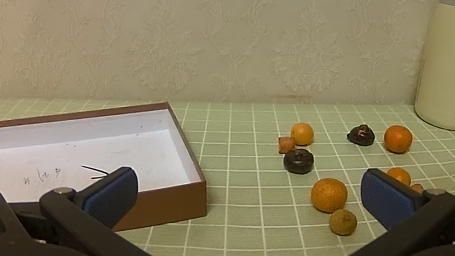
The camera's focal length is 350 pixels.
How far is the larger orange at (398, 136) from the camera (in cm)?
49.5
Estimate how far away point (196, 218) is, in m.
0.340
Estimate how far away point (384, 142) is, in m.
0.479
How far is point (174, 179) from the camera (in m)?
0.400
